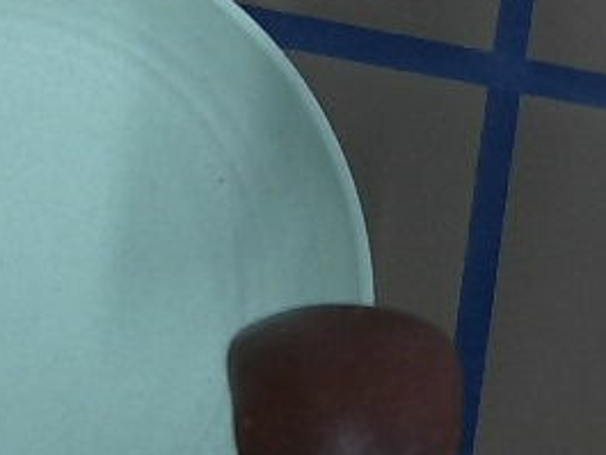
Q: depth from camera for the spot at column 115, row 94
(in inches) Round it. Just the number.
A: 11
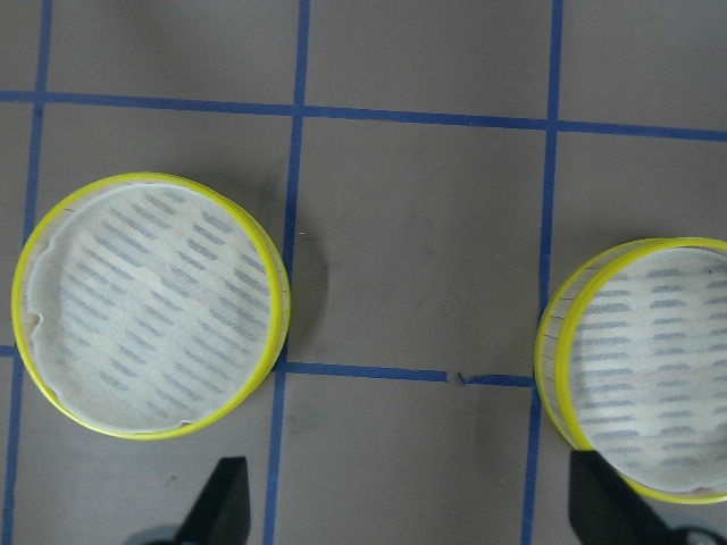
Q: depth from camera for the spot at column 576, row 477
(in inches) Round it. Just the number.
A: 6
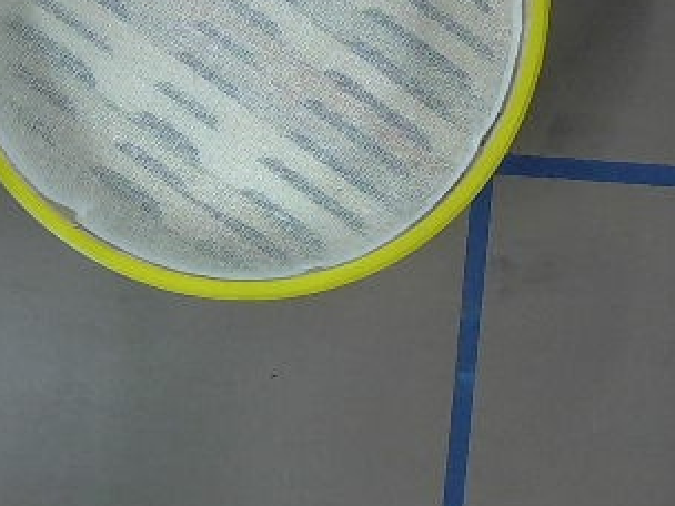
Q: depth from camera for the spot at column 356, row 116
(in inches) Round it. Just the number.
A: 16
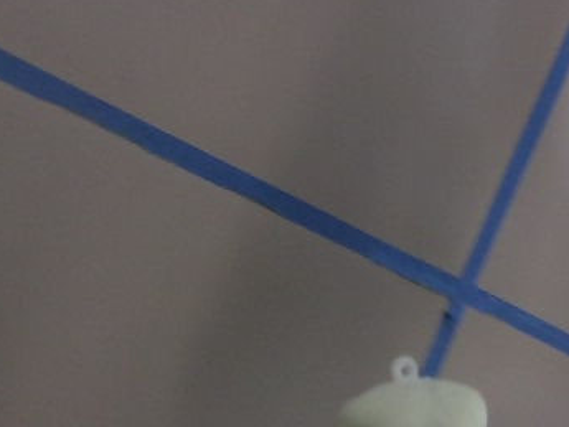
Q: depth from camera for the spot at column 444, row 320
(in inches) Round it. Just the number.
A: 13
